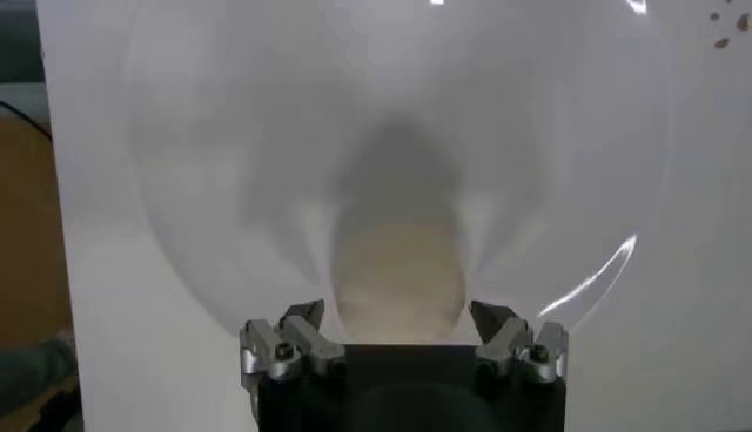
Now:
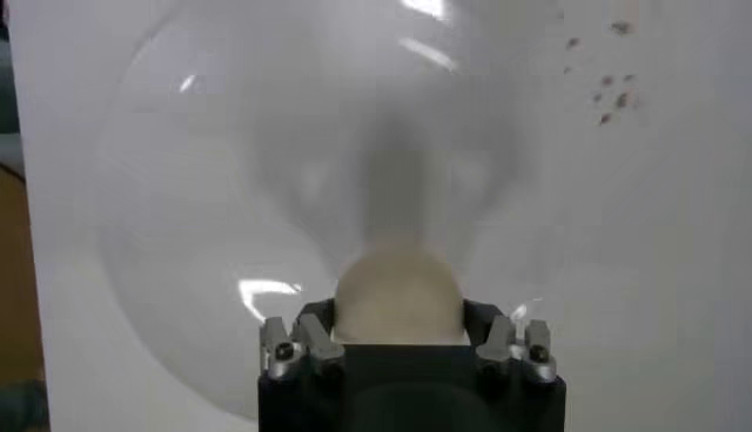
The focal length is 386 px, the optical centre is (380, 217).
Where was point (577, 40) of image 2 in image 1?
out of view
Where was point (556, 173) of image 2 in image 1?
[657, 107]
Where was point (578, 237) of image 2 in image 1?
[677, 184]
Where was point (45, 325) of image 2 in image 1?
[71, 264]
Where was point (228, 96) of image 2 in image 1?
[282, 0]
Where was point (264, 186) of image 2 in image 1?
[321, 110]
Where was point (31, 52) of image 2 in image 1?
out of view
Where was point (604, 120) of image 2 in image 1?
[720, 46]
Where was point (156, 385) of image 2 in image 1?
[194, 336]
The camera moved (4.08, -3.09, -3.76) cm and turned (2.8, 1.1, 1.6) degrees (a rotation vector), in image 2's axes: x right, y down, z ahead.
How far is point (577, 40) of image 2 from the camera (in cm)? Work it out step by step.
In image 1: out of view, so can't triangulate
Depth by eye ≈ 29.5 cm
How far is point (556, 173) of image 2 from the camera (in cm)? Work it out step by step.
In image 1: (657, 107)
Lens distortion: small
Without the rotation = (657, 107) rotated by (-2.8, -1.1, -1.6) degrees = (640, 121)
Disparity in x = 640 - 556 = 84 px
Pixels from centre = 640 - 380 = 260 px
Depth = (focal length · move right - pixels from centre · move ahead) / disparity = (386 · 4.08 - 260 · (-3.76)) / 84 = (1574.88 - (-977.6)) / 84 = 2552.48 / 84 = 30.4 cm
